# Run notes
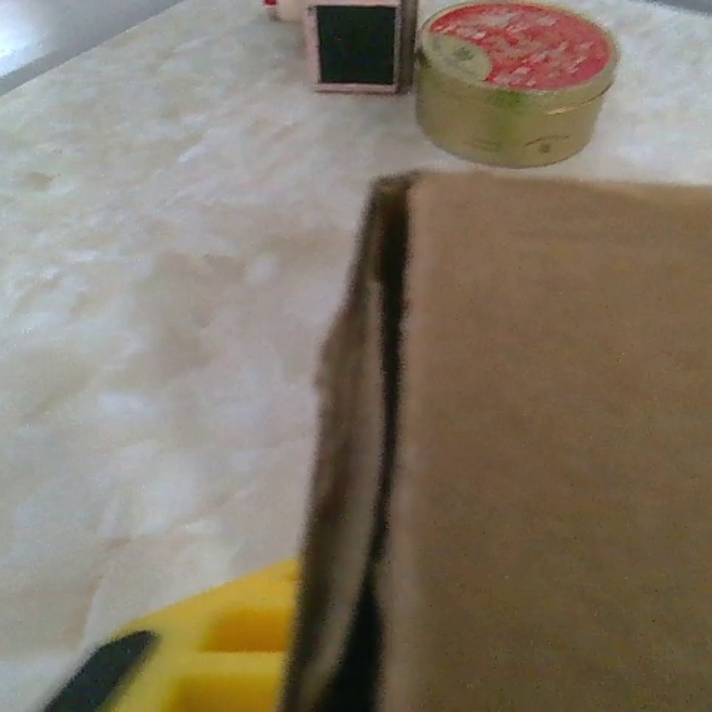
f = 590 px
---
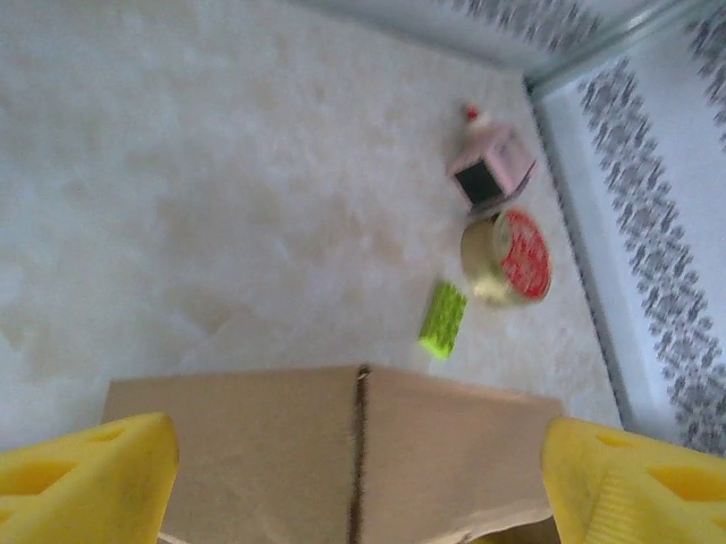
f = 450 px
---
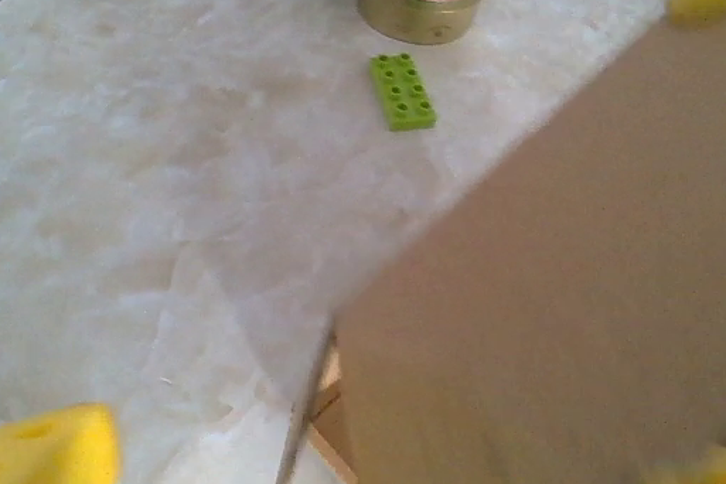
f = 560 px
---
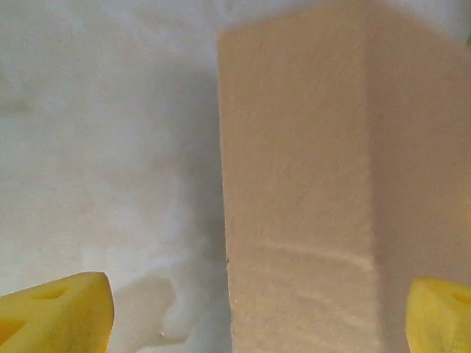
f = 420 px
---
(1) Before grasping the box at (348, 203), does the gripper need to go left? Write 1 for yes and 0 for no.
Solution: 0
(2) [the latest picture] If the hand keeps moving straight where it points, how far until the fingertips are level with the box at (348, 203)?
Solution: 2.4 cm
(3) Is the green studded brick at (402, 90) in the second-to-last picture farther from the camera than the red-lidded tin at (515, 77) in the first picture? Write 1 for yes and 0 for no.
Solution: 1
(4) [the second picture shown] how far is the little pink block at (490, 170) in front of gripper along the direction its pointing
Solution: 35.1 cm
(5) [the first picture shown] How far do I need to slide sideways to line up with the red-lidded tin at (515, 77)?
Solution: 6.5 cm to the right
